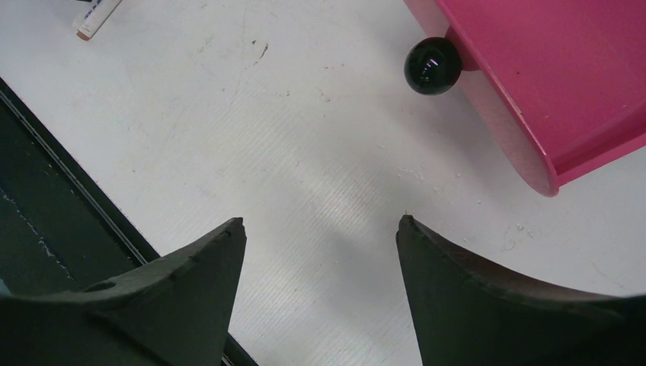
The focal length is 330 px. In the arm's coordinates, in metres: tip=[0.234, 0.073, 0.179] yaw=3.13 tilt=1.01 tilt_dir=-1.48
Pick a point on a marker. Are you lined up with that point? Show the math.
Marker: at (91, 22)
Spot straight below the gripper: (351, 226)
Offset right in the picture ≈ -0.305 m
Offset up in the picture ≈ 0.239 m
Picture right, in the arm's axes = (cos(yaw), sin(yaw)) = (cos(3.13), sin(3.13)) = (-1.000, 0.012)
Picture up, in the arm's axes = (-sin(yaw), cos(yaw)) = (-0.012, -1.000)
Move = offset right × picture right + offset up × picture up = -0.305 × (-1.000, 0.012) + 0.239 × (-0.012, -1.000) = (0.302, -0.243) m
New position = tip + move = (0.234, 0.073) + (0.302, -0.243) = (0.536, -0.170) m
Distance to move = √(0.302² + (-0.243)²) = 0.388 m
Lined up (within 0.02 m)? 0.388 ≥ 0.02, so no
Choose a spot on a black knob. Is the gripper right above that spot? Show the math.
Black knob: at (433, 62)
Spot straight below the gripper: (351, 226)
Offset right in the picture ≈ 0.056 m
Offset up in the picture ≈ 0.084 m
Picture right, in the arm's axes = (cos(yaw), sin(yaw)) = (cos(3.13), sin(3.13)) = (-1.000, 0.012)
Picture up, in the arm's axes = (-sin(yaw), cos(yaw)) = (-0.012, -1.000)
Move = offset right × picture right + offset up × picture up = 0.056 × (-1.000, 0.012) + 0.084 × (-0.012, -1.000) = (-0.057, -0.083) m
New position = tip + move = (0.234, 0.073) + (-0.057, -0.083) = (0.177, -0.010) m
Distance to move = √((-0.057)² + (-0.083)²) = 0.101 m
Lined up (within 0.02 m)? 0.101 ≥ 0.02, so no
